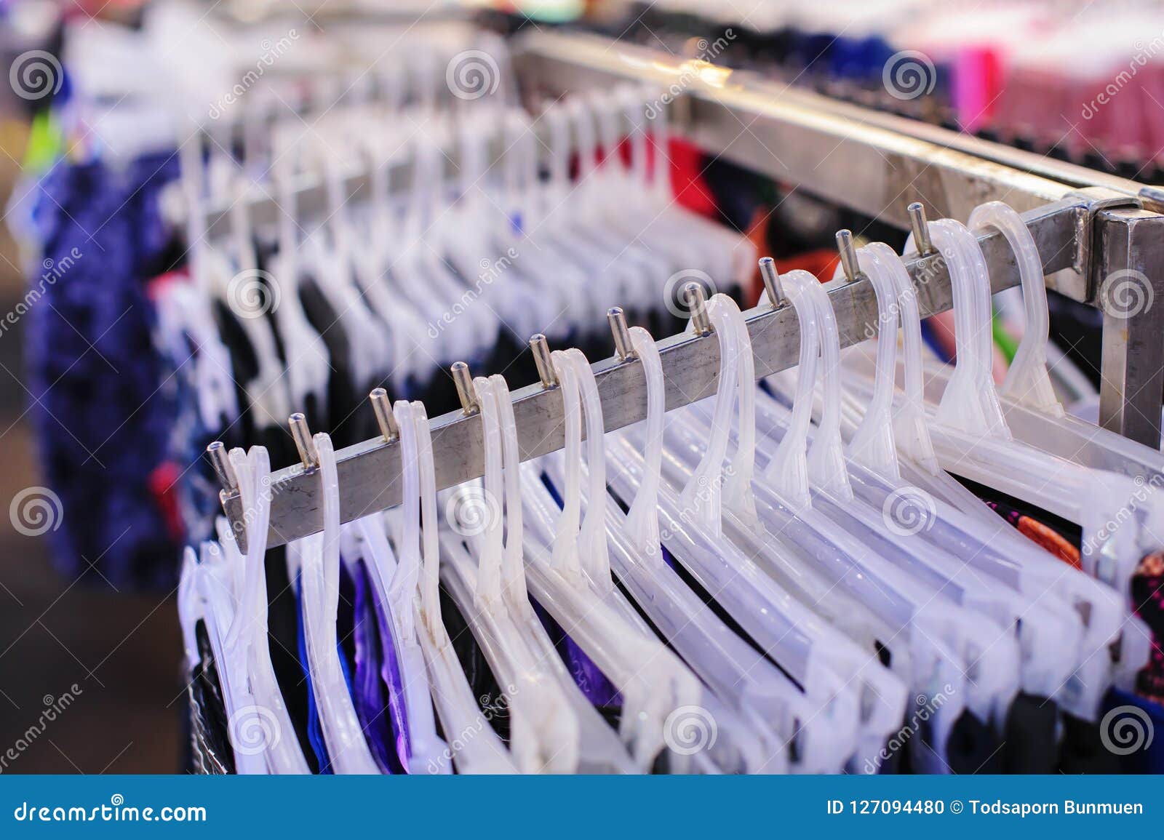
The purple garment at (102, 370) lies at roughly 6.2 ft from the camera.
